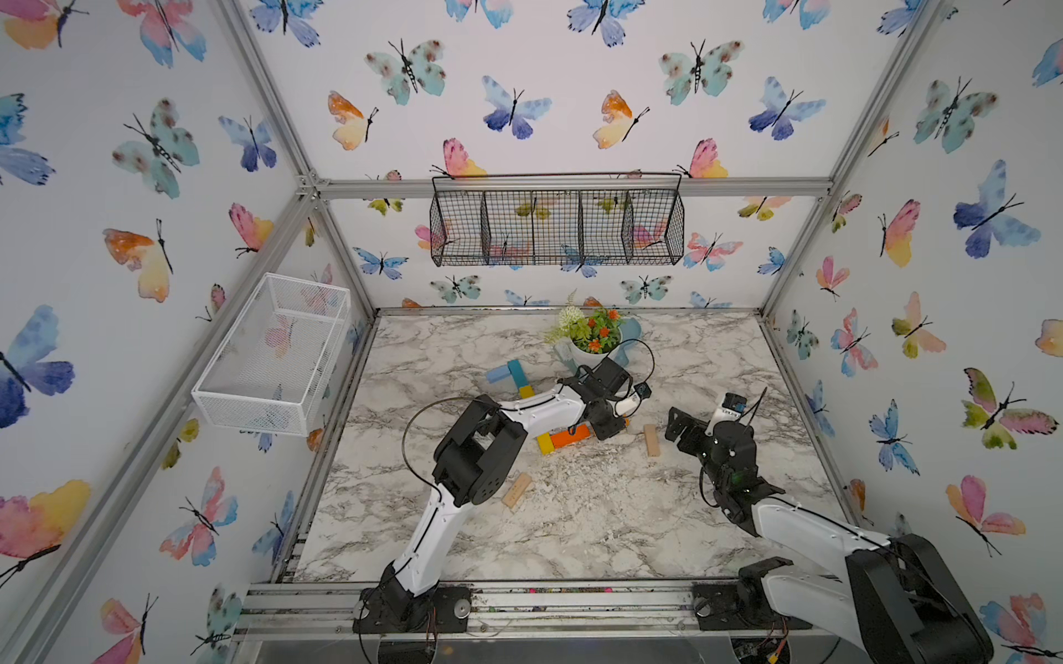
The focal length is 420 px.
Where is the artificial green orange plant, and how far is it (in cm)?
(599, 332), 98.4 cm
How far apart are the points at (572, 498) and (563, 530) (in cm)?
6.9
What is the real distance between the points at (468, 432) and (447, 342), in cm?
63.1
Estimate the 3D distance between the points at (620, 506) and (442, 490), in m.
0.440
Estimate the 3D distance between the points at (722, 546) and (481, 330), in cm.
79.0
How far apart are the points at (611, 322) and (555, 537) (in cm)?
47.6
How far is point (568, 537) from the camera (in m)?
0.840
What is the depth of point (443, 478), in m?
0.600
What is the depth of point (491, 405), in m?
0.589
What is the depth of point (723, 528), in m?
0.851
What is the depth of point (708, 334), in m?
1.183
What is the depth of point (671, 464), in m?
0.935
